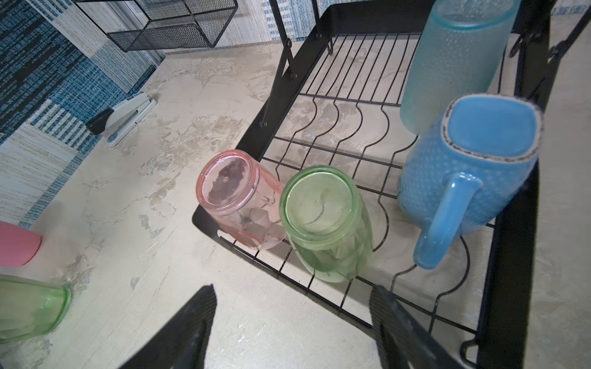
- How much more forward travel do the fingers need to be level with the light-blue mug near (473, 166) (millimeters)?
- ~58 mm
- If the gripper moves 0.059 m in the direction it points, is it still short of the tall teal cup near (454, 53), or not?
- Yes
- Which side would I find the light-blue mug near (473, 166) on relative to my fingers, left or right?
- Right
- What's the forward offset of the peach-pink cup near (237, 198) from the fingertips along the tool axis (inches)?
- ~4 in
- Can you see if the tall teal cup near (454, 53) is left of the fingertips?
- No
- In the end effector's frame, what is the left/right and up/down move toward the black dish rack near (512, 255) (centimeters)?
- Right by 17 cm, down by 3 cm
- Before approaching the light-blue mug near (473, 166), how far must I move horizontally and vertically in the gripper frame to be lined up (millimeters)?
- Right by 112 mm, up by 39 mm
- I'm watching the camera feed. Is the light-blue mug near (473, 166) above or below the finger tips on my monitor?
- Above
